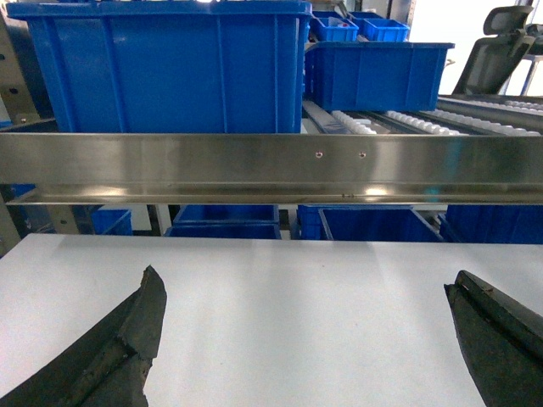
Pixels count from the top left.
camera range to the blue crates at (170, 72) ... 43 cm
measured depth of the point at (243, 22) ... 40 cm
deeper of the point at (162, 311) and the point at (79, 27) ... The point at (79, 27)
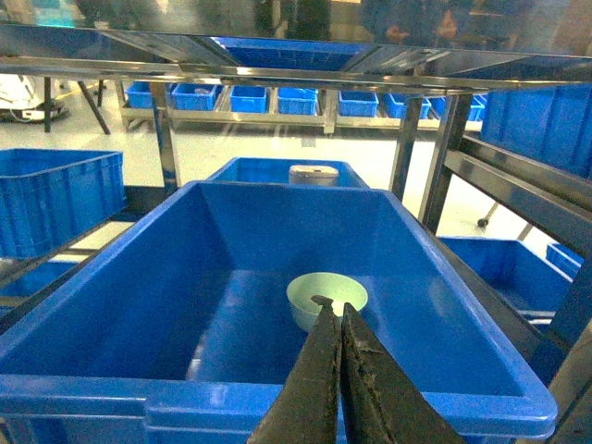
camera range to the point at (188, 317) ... 56 cm
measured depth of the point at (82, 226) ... 87 cm
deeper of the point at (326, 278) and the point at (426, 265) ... The point at (326, 278)
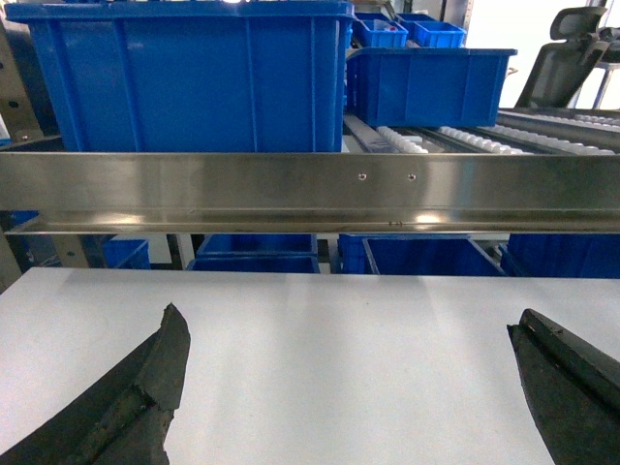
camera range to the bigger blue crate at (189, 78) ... 42 cm
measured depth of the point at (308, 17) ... 40 cm
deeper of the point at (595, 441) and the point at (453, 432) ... The point at (453, 432)
